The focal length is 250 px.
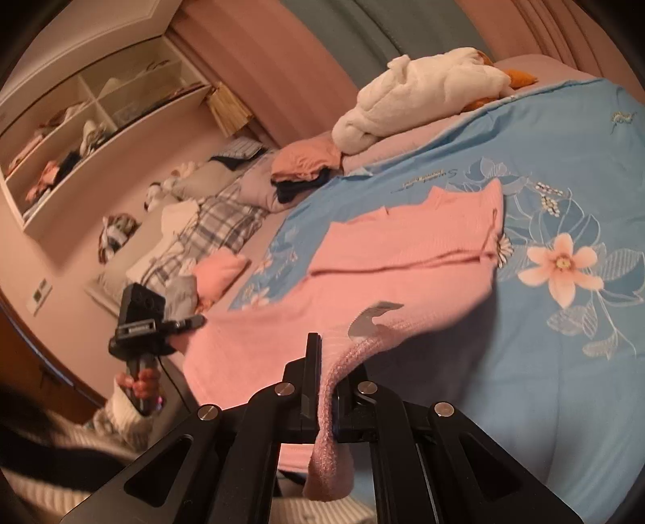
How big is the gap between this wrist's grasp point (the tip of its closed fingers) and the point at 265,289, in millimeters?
488

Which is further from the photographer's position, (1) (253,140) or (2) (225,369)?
(1) (253,140)

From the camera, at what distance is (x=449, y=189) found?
16.44 inches

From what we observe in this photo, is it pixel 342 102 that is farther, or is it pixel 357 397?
pixel 342 102

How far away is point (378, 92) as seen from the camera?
0.542 meters

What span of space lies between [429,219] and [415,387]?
0.894 ft

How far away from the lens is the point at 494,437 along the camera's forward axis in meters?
0.124

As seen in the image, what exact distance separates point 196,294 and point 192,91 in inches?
59.42

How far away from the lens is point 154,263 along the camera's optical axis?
0.913 meters

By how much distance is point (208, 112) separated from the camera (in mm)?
1528

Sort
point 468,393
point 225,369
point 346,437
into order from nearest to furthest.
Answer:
point 346,437 → point 468,393 → point 225,369

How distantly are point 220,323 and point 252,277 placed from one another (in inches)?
18.30

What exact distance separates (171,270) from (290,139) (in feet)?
4.178

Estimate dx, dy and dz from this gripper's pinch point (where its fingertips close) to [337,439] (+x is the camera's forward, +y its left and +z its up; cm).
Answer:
(-6.1, -0.4, -1.7)

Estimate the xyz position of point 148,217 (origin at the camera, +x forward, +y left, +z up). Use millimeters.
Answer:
(1098, 959, 322)

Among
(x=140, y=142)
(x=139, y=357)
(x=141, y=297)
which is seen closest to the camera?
(x=139, y=357)

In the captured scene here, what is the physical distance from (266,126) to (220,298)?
1.435 meters

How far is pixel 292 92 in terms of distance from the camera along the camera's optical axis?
4.256 feet

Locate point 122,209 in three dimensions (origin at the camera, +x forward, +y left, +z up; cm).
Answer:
(114.9, 126.3, 42.0)

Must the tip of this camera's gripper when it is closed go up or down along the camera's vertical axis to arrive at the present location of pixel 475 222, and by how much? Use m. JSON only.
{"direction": "up", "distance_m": 0.113}

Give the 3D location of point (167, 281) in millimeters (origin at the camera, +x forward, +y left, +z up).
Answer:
(893, 647, -23)

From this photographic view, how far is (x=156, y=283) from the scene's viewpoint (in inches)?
34.38

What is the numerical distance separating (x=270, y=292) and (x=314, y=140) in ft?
2.075

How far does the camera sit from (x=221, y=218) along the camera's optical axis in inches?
41.76

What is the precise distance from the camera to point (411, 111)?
53.9cm

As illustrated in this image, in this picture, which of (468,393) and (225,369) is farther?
(225,369)

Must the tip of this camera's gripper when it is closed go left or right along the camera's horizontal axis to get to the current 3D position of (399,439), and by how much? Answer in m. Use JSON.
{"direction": "right", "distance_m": 0.020}
